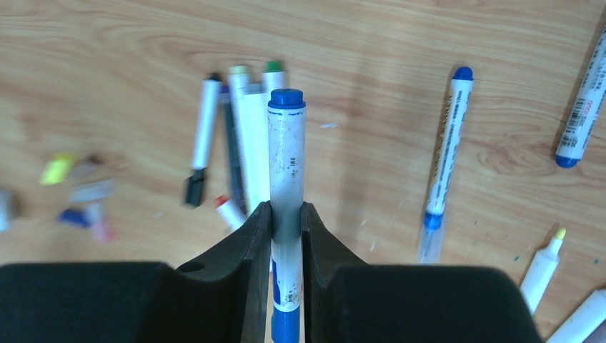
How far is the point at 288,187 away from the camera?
0.13m

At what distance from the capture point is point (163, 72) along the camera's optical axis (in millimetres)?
227

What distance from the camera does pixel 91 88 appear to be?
0.24m

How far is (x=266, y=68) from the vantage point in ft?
0.68

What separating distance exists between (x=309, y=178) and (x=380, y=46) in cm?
10.1

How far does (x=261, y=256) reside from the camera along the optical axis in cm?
9.4

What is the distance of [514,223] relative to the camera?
205 mm

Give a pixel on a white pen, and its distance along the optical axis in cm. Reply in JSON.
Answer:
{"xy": [286, 158], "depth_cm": 12.3}

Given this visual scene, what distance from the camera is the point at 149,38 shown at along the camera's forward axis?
22.1 centimetres

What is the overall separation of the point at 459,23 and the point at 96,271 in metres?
0.21

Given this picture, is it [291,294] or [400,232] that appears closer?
[291,294]

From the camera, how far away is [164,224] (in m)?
0.27

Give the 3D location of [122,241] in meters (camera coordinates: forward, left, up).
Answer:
(0.287, 0.167, -0.067)

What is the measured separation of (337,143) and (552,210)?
145mm

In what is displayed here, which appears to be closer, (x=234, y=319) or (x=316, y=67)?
(x=234, y=319)

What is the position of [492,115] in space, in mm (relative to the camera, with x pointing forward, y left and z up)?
(188, -119, 33)

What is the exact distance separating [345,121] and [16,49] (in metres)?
0.27
